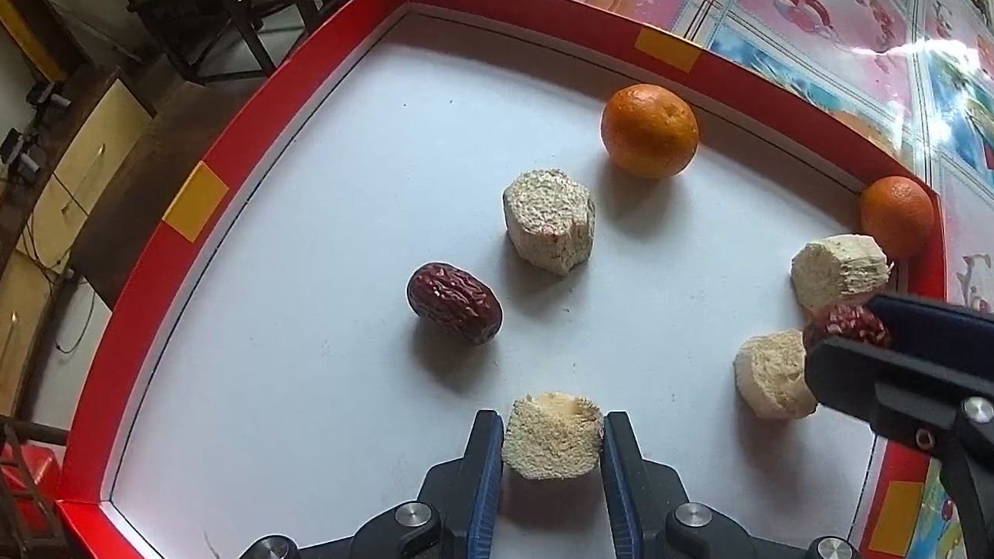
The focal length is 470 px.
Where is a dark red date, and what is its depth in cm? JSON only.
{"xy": [441, 293], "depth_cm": 12.5}
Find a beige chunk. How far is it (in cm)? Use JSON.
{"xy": [553, 435], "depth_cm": 11.7}
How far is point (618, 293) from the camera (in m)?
0.15
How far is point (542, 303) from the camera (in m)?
0.15
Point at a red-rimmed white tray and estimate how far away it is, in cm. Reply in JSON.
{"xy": [267, 387], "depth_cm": 13.2}
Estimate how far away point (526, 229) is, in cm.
13.1
